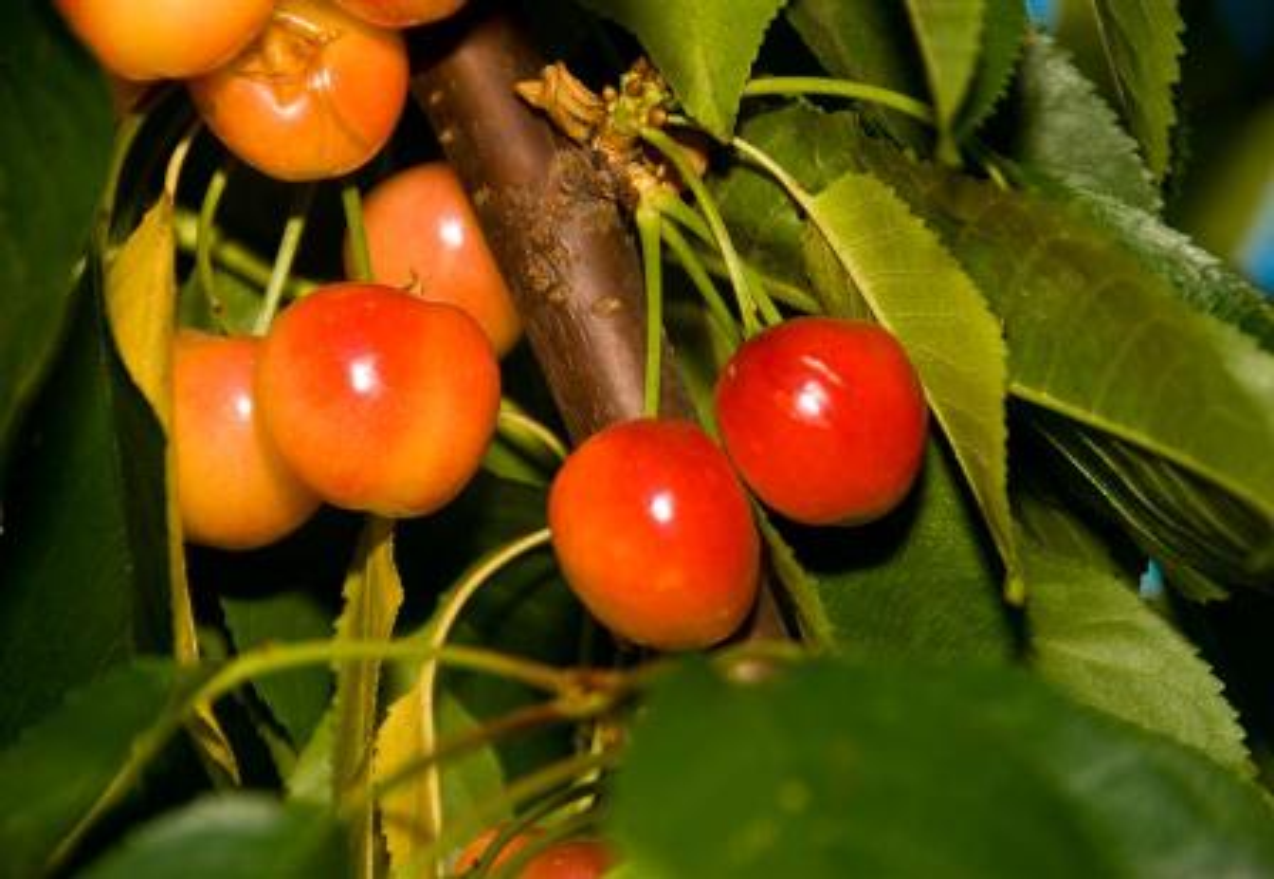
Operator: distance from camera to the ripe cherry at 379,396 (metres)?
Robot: 0.342 m.
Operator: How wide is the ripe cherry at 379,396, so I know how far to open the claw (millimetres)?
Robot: 23 mm.
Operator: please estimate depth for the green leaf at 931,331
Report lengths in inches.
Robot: 13.8 in.
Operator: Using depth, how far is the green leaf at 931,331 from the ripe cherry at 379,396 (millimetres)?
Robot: 54 mm.
